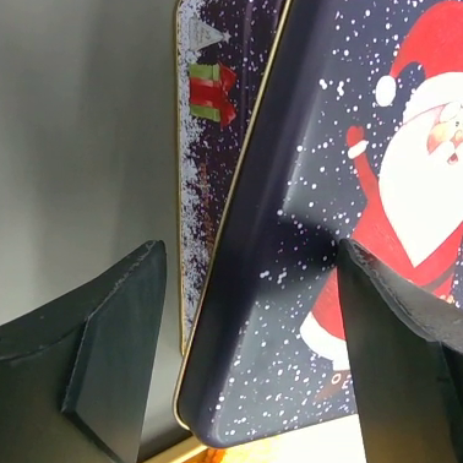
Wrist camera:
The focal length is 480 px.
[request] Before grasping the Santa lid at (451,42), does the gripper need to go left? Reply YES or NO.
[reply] NO.
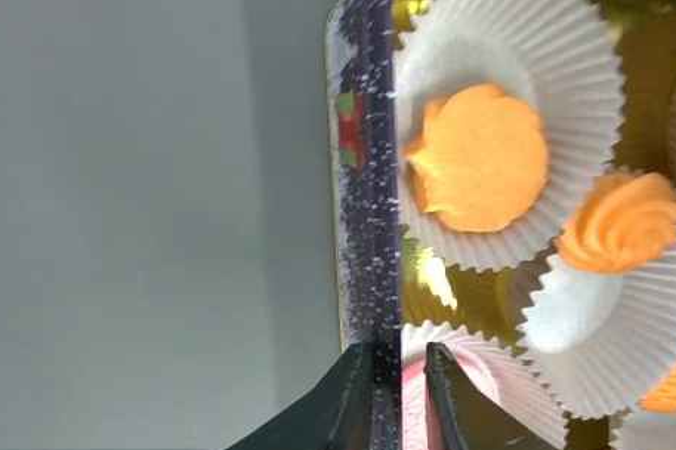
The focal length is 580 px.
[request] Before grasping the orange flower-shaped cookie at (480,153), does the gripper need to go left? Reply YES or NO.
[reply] NO.
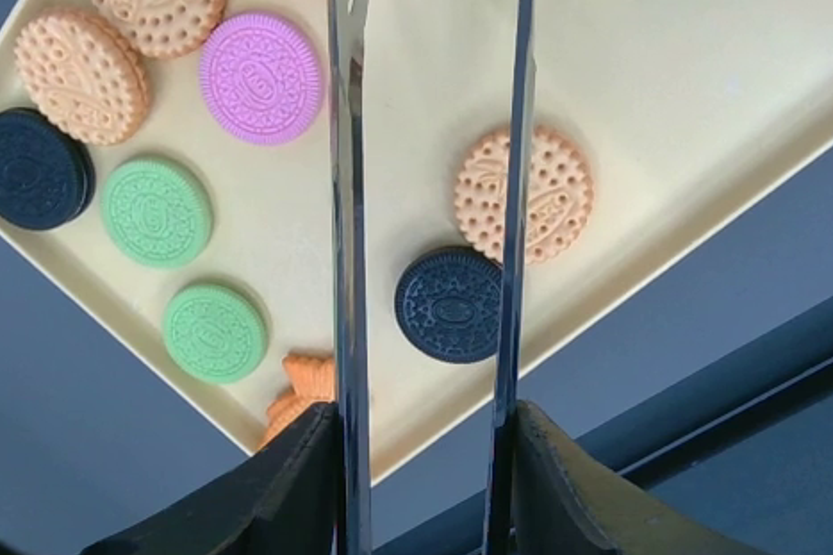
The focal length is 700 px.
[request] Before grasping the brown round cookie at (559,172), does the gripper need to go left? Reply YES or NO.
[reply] NO.
